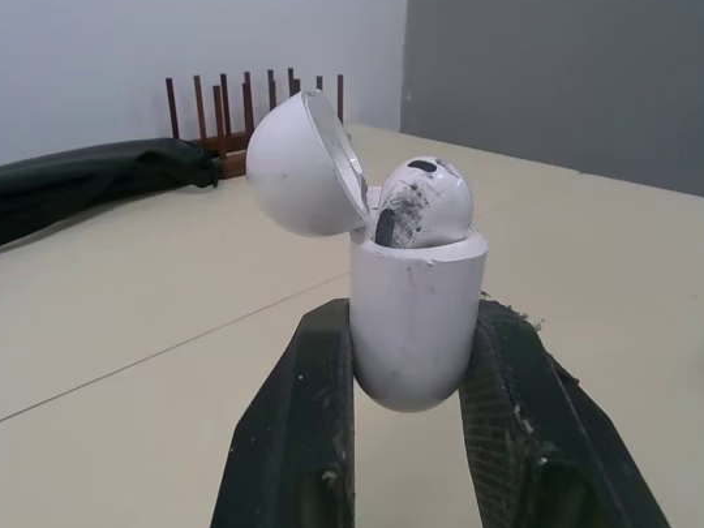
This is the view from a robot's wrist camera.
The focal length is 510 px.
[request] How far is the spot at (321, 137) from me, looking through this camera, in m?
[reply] 0.071
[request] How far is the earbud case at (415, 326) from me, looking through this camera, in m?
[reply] 0.074
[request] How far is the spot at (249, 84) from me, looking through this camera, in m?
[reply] 0.676
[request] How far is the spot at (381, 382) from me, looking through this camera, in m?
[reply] 0.079
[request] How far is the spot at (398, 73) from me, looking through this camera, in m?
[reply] 0.919
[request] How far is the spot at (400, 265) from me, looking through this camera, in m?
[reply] 0.071
